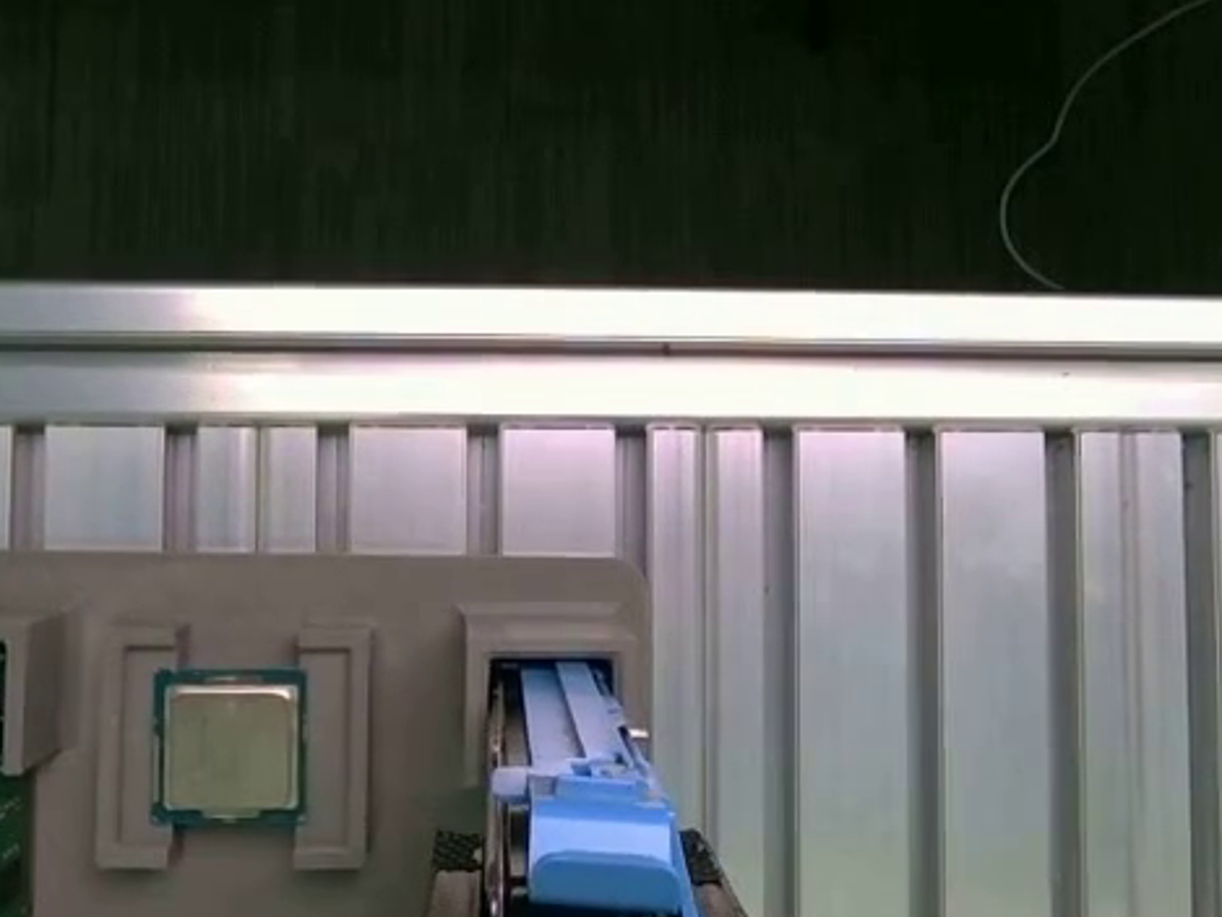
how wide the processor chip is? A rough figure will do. 3cm
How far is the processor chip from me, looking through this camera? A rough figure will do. 24cm
